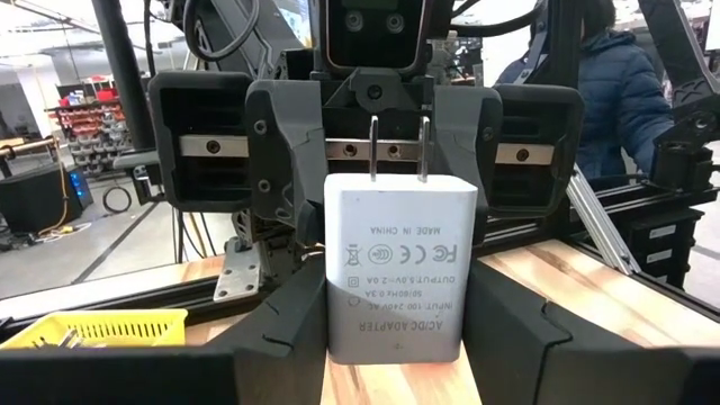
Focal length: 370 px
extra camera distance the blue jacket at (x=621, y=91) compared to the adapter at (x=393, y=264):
952 mm
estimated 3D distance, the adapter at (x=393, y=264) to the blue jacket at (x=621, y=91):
1254 mm
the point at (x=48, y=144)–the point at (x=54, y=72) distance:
852 mm
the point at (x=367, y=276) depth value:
90 mm
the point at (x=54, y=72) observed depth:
4191 mm
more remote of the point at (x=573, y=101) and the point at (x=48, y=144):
The point at (x=48, y=144)
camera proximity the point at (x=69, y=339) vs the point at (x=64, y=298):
The point at (x=69, y=339)
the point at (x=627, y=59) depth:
1027 mm
